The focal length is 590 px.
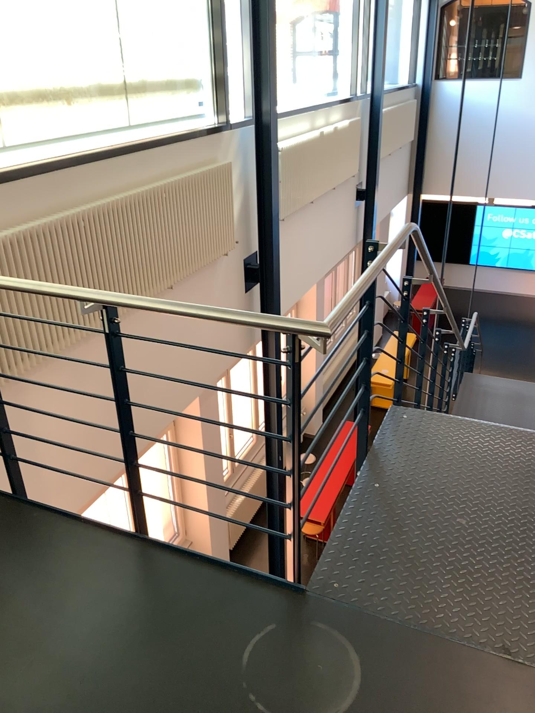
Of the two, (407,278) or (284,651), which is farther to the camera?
(407,278)

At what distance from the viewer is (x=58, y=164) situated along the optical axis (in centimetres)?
338

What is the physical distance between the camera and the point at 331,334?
1642mm

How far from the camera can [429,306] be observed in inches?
140

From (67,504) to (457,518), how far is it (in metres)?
2.22

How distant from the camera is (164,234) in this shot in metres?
4.24

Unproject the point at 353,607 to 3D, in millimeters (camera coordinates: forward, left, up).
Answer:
(1914, -284, -840)

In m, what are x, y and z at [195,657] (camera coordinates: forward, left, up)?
(1.77, 0.21, -0.93)

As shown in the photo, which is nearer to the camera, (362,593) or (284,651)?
(284,651)

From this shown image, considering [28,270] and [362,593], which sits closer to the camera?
[362,593]

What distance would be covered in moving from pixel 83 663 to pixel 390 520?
1.18 meters

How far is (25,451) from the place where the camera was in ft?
9.98

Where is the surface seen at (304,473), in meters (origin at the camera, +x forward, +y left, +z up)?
(2.05, -0.13, -0.43)

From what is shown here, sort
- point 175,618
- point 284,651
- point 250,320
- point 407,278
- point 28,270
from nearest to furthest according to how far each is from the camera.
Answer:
point 250,320, point 284,651, point 175,618, point 28,270, point 407,278

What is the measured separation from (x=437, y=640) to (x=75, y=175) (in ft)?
9.98

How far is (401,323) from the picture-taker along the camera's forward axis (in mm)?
3447

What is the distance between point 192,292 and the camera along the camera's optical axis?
470 cm

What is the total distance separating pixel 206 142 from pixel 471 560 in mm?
3749

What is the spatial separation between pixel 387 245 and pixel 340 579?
126cm

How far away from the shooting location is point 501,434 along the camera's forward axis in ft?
9.12

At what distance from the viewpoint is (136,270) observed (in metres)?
3.95

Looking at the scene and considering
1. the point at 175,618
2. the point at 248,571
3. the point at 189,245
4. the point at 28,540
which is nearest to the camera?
the point at 175,618

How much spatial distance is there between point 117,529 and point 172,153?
9.83ft
